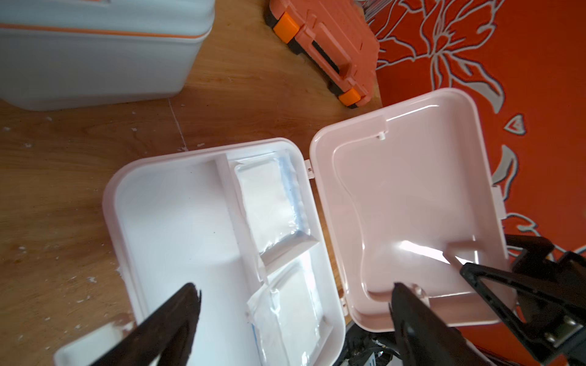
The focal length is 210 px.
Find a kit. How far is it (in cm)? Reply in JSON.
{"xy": [177, 221], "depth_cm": 15.5}
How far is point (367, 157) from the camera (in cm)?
23.9
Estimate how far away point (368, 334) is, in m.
0.436
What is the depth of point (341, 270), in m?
0.253
